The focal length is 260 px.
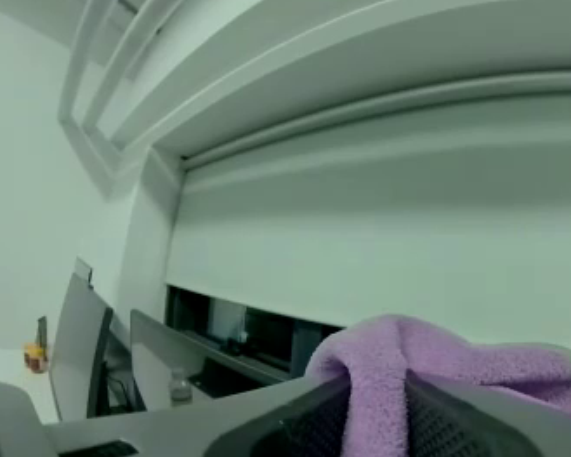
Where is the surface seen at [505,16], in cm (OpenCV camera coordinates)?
(38.3, -43.8, 31.4)

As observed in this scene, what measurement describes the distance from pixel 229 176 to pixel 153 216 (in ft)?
1.695

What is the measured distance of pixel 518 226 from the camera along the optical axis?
0.376 metres

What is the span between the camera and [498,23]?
33.5cm

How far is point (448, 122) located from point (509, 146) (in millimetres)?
165

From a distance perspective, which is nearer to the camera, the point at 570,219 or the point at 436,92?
the point at 570,219

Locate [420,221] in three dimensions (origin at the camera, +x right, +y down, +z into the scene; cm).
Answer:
(29.6, -1.8, 52.9)

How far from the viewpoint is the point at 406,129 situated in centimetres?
61.1

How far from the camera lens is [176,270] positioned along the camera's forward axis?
1.298 metres

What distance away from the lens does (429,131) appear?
56.5cm

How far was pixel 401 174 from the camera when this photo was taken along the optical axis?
0.592 m

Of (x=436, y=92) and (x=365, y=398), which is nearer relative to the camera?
(x=365, y=398)

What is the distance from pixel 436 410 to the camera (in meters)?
0.067

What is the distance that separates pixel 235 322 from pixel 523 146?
50.53 inches

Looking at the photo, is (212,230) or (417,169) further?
(212,230)

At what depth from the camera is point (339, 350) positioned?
4.18 inches

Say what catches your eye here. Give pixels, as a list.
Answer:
- purple cloth [380,454]

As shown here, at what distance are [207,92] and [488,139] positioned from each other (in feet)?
3.198
